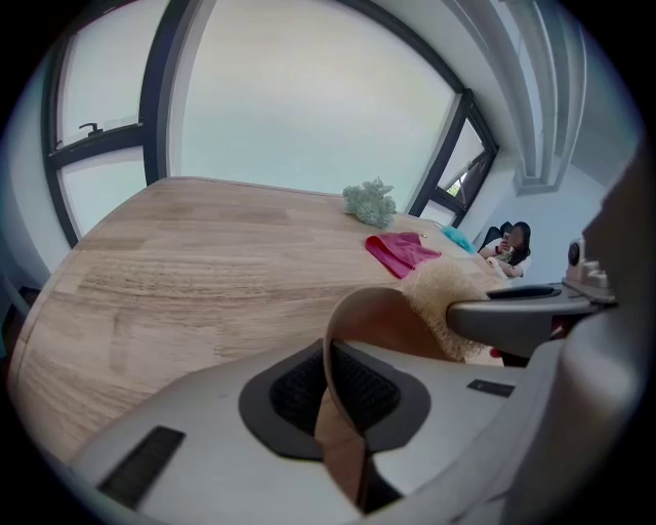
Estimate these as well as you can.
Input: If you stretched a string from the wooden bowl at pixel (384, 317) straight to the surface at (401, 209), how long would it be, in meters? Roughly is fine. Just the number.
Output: 1.23
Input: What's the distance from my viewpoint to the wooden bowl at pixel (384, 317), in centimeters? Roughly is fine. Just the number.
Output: 14
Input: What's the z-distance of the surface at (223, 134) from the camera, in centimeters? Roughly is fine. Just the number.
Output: 50
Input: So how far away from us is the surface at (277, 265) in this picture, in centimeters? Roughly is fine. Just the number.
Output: 18
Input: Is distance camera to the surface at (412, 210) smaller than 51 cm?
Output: no
